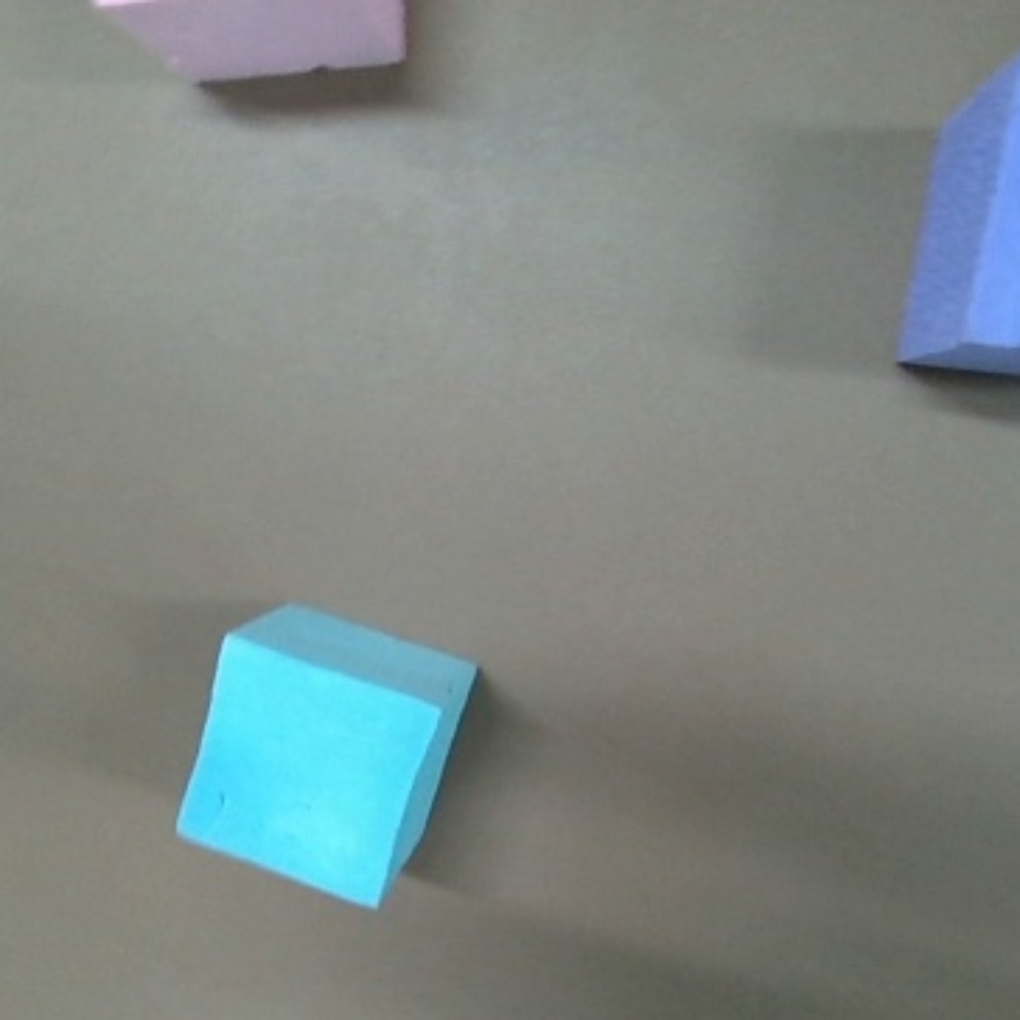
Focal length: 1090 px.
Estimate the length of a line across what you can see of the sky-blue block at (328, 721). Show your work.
Real size: about 7.9 cm
Endpoints: (278, 873), (360, 626)
Size in pixels = sqrt((360 - 278)^2 + (873 - 626)^2) = 260 px
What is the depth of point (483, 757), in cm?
34.3
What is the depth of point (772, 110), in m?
0.289
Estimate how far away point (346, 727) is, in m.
0.286
